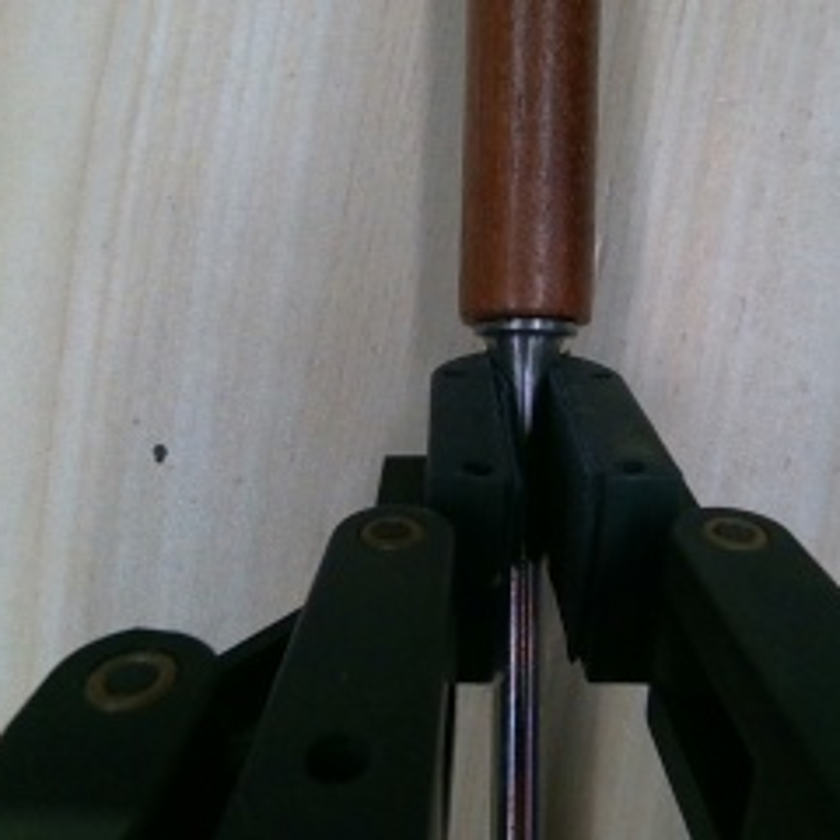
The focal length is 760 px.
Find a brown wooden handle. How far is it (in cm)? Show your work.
Pixel: (533, 36)
Edges: (465, 161), (591, 163)
Size in the image = sqrt((591 - 465)**2 + (163 - 161)**2) = 126 px
Physical size ~ 1.6 cm
Distance = focal length * physical size / size in the image = 760 * 1.6 / 126 = 9.7 cm
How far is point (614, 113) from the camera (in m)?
0.118
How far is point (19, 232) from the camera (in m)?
0.123
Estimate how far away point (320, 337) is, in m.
0.120
